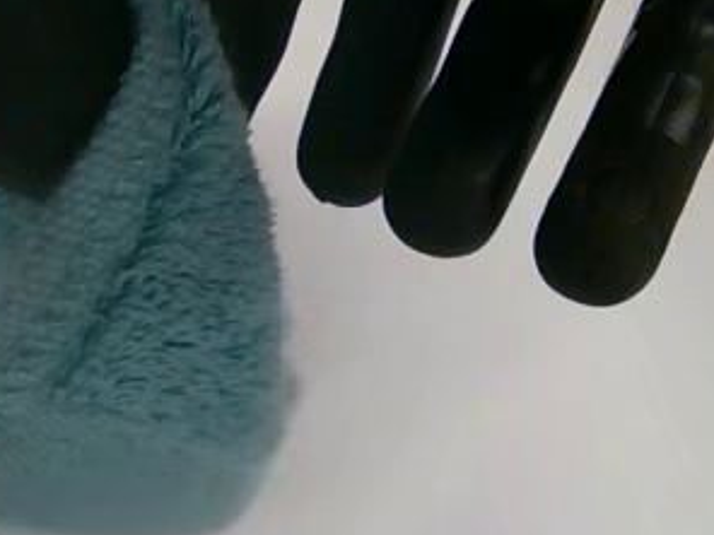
Less than 200 millimetres between the lens and the surface at (363, 283)? no
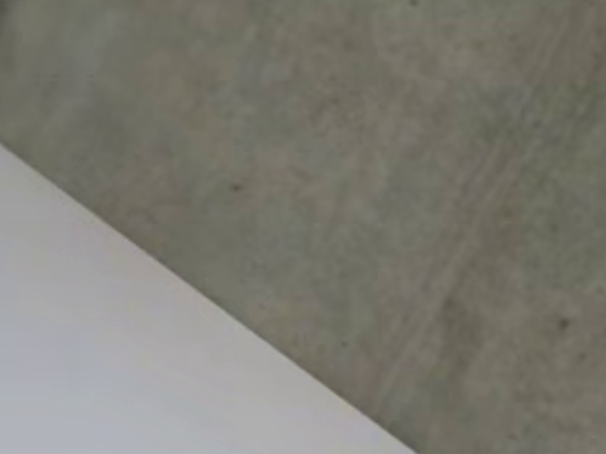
Less than 400 millimetres between the lens and the surface at (320, 229)? no
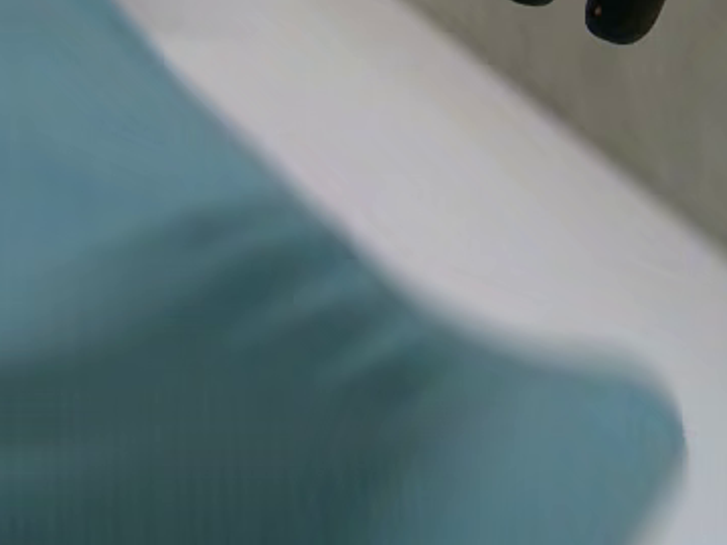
Less than 820 millimetres between the lens and the surface at (495, 345)? yes
